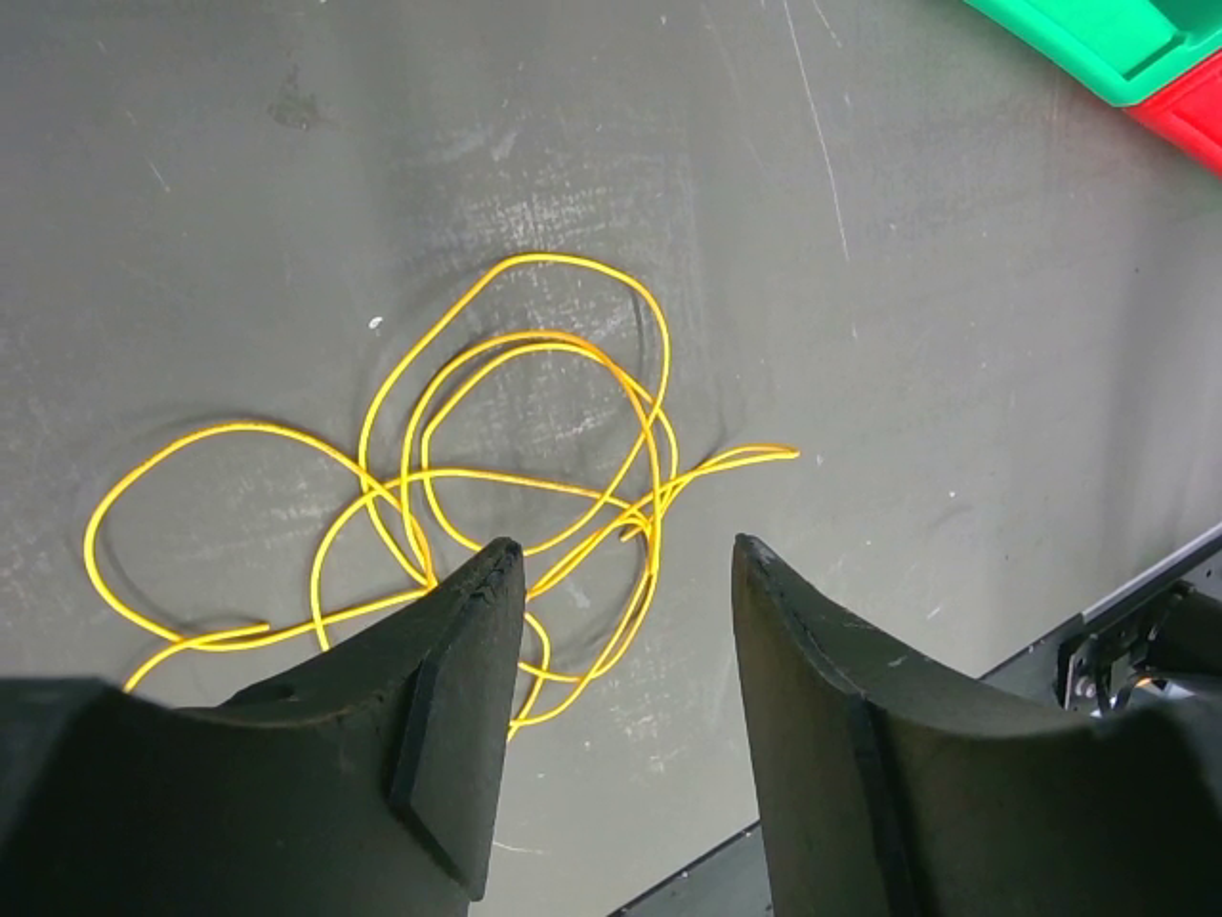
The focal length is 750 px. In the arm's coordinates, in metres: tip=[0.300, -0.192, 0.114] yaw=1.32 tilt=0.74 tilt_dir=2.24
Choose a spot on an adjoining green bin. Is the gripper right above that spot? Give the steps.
Adjoining green bin: pixel (1127, 48)
Spot straight below the gripper: (473, 439)
Error right in the image ~ 0.235 m
Error up in the image ~ 0.123 m
Image right, in the arm's axes = (cos(yaw), sin(yaw)) = (cos(1.32), sin(1.32)) = (0.248, 0.969)
Image up, in the arm's axes = (-sin(yaw), cos(yaw)) = (-0.969, 0.248)
Move = error right * image right + error up * image up = 0.235 * (0.248, 0.969) + 0.123 * (-0.969, 0.248) = (-0.061, 0.258) m
Target = tip + move = (0.300, -0.192) + (-0.061, 0.258) = (0.239, 0.066) m
Length of the move = sqrt((-0.061)**2 + 0.258**2) = 0.265 m
Lined up (within 0.02 m)? 0.265 >= 0.02, so no
